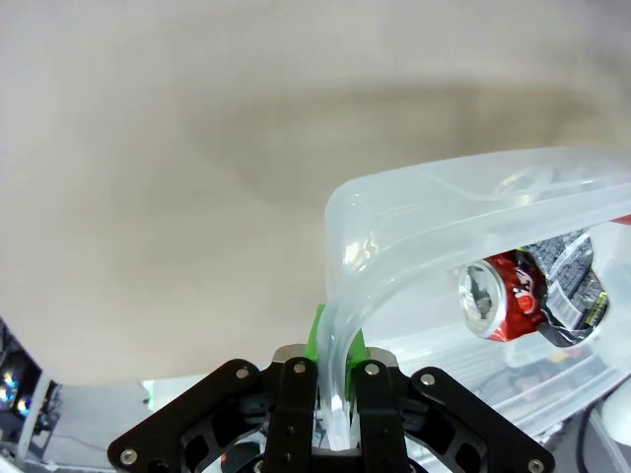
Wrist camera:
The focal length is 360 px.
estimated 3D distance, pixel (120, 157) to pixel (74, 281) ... 16.3 cm
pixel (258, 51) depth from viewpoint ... 24.4 cm
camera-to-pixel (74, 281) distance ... 33.0 cm
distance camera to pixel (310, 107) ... 27.5 cm
